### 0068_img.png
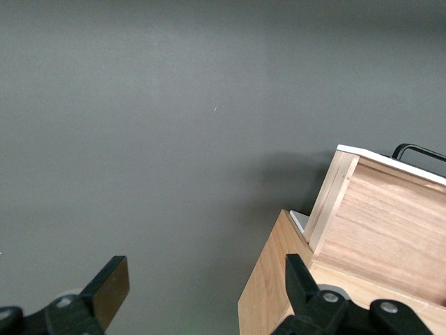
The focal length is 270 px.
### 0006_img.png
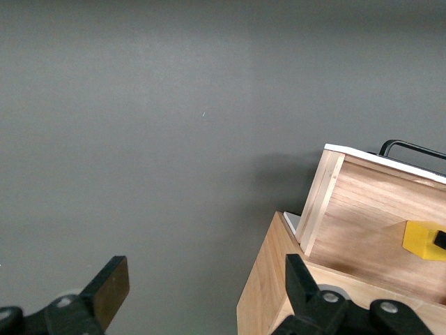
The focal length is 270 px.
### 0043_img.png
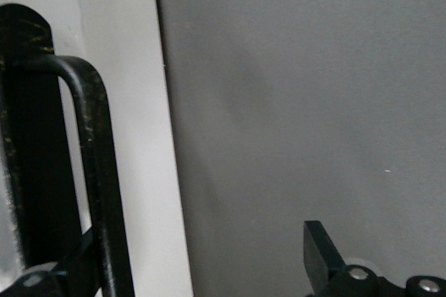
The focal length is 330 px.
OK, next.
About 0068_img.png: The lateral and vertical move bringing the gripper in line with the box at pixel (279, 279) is 10.4 cm right and 15.1 cm down.
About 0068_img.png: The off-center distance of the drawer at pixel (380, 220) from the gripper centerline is 27.7 cm right.
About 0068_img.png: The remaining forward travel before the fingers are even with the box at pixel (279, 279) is 29.0 cm.
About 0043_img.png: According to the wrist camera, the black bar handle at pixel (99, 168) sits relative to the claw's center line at 5.0 cm up.
